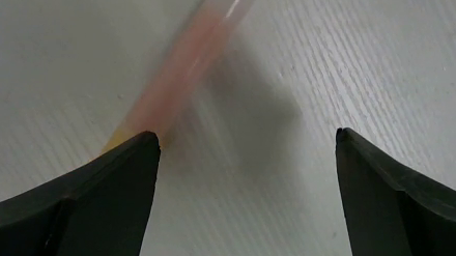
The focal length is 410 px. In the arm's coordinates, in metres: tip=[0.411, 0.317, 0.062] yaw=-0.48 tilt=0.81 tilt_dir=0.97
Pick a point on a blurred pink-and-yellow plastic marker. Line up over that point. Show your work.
Blurred pink-and-yellow plastic marker: at (187, 62)
Going straight down, the gripper lands at: (241, 125)
Offset right in the image ≈ -0.022 m
Offset up in the image ≈ 0.028 m
Image right, in the arm's axes = (cos(yaw), sin(yaw)) = (cos(-0.48), sin(-0.48)) = (0.887, -0.462)
Image up, in the arm's axes = (-sin(yaw), cos(yaw)) = (0.462, 0.887)
Move = offset right × image right + offset up × image up = -0.022 × (0.887, -0.462) + 0.028 × (0.462, 0.887) = (-0.007, 0.035) m
Target = tip + move = (0.411, 0.317) + (-0.007, 0.035) = (0.404, 0.352) m
Distance to move = √((-0.007)² + 0.035²) = 0.036 m
Already lined up (within 0.02 m)? 0.036 ≥ 0.02, so no
